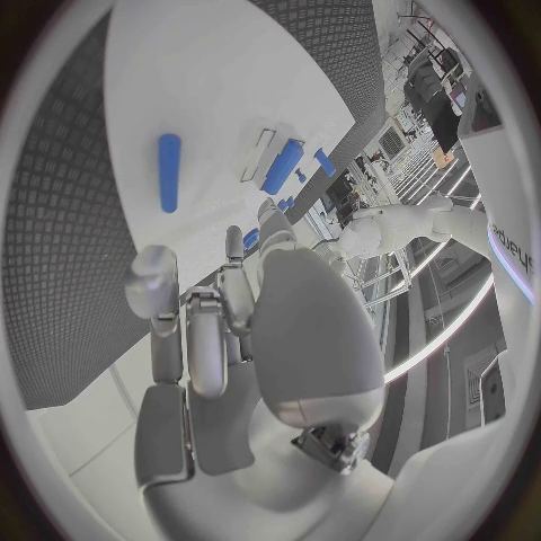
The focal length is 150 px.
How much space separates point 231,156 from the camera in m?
0.127

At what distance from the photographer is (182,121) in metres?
0.069

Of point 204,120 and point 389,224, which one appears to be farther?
point 389,224

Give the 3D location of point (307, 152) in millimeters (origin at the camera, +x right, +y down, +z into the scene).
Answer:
(69, -155, 216)

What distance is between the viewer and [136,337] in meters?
0.300

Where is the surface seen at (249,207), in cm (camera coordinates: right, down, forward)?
(-2.7, -8.4, 24.8)

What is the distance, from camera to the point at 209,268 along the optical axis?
344 mm

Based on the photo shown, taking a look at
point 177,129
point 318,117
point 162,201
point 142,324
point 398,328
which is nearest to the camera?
point 177,129

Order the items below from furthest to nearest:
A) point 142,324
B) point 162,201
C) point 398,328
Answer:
1. point 398,328
2. point 142,324
3. point 162,201

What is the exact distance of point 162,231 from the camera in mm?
135

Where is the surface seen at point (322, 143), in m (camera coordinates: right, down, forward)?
(0.103, -0.182, 0.224)

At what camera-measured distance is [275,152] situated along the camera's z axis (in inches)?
5.82

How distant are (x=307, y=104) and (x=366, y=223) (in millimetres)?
305

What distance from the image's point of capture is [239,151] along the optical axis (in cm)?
12.9

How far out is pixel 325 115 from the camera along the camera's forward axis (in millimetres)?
160

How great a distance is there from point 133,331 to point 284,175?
1.293ft

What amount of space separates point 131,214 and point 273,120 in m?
0.143

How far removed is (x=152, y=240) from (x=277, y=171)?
0.500 feet

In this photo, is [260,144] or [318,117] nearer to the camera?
[260,144]

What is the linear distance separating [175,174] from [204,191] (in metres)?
0.058

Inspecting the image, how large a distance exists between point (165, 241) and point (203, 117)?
11.6 centimetres

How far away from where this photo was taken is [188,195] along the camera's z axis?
0.417 feet

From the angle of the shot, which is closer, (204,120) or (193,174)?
(204,120)
